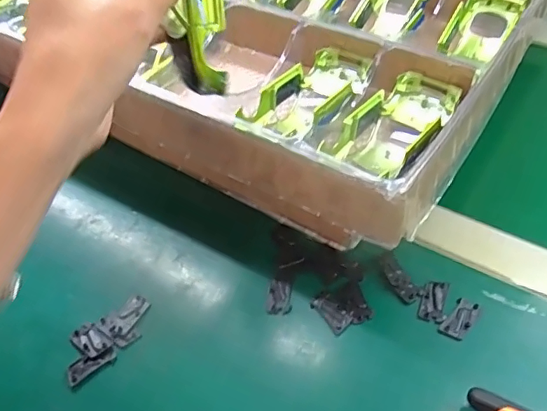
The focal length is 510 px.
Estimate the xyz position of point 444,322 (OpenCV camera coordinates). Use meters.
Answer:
(0.120, 0.082, 0.354)

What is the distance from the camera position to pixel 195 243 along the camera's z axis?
1.396 ft

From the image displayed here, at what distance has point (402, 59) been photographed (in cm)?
40.7

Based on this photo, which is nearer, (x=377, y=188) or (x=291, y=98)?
(x=377, y=188)

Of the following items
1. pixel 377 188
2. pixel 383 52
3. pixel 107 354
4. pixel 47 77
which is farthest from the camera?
pixel 383 52

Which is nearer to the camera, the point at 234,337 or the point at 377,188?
the point at 377,188

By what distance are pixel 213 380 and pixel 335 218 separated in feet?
0.450

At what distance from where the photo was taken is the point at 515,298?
361 mm

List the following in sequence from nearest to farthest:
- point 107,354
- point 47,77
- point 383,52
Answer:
1. point 47,77
2. point 107,354
3. point 383,52

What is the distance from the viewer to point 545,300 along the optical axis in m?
0.358

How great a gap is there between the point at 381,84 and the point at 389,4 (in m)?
0.155

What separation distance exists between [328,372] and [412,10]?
33.3 centimetres

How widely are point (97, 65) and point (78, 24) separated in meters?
0.022

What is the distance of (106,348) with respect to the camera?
0.367 metres

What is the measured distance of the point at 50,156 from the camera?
0.810ft

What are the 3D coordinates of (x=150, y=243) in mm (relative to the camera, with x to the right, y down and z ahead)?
(-102, 31, 431)

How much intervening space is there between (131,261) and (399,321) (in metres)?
0.216

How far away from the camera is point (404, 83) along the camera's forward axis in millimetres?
407

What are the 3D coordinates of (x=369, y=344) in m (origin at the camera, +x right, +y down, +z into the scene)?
(0.066, 0.095, 0.348)

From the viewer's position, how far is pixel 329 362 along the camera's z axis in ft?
1.122

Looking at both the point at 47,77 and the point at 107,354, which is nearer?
the point at 47,77

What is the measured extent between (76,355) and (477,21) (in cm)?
44.5

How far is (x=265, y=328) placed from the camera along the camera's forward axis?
1.205ft
